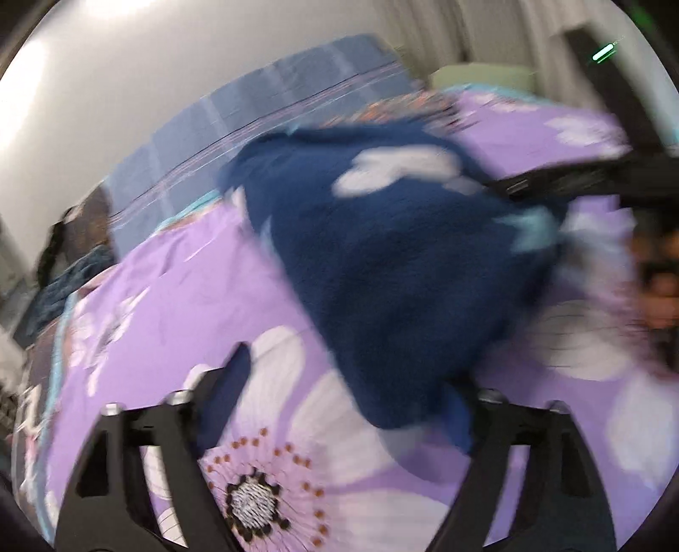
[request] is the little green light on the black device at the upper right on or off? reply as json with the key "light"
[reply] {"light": "on"}
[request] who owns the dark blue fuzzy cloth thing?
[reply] i can't tell who owns it from the photo.
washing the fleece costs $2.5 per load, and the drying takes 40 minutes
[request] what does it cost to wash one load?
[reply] it costs $2.5 per load.
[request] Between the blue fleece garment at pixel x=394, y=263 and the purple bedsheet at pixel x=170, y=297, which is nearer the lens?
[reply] The blue fleece garment.
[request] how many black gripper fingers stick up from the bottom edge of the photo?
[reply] two fingers
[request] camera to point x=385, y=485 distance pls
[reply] 9.8 cm.
